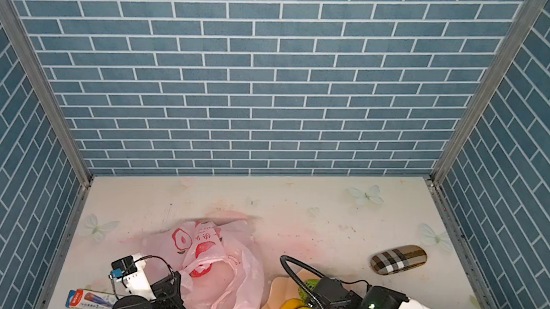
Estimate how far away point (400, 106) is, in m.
1.068
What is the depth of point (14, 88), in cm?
90.8
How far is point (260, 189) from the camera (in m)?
1.224
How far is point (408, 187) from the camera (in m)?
1.228
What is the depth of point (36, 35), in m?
0.911
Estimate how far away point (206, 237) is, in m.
0.918
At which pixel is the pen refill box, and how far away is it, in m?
(74, 297), 0.941 m
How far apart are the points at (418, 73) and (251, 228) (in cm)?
62.3
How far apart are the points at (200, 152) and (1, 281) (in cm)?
64.2
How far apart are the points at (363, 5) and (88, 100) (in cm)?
75.9
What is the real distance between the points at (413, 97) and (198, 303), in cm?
81.9
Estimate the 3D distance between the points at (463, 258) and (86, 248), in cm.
108.8
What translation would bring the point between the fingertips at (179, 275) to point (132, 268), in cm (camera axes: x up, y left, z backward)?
3.1, 6.3, 10.5
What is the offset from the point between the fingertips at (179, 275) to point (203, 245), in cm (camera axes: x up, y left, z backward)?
4.4, -3.1, -14.9
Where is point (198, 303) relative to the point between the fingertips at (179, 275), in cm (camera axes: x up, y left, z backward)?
-10.8, -1.1, -19.7
